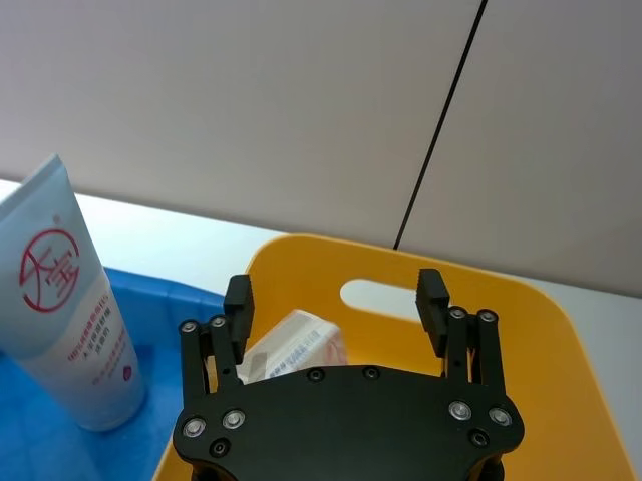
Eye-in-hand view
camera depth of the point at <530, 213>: 14.6 inches
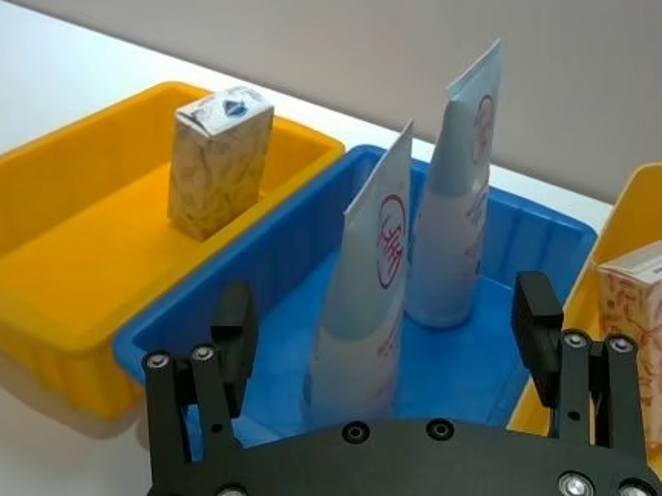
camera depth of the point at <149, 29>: 26.9 inches
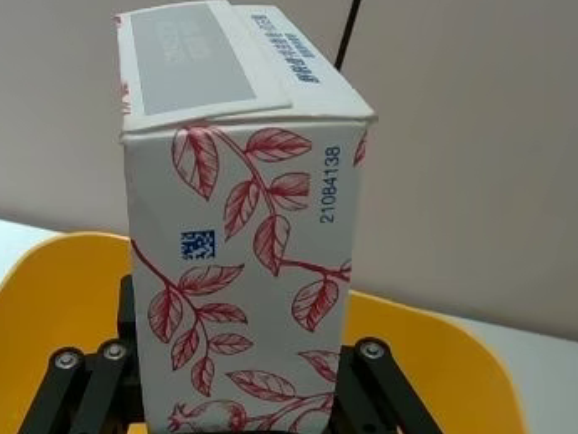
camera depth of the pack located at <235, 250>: 4.1 inches
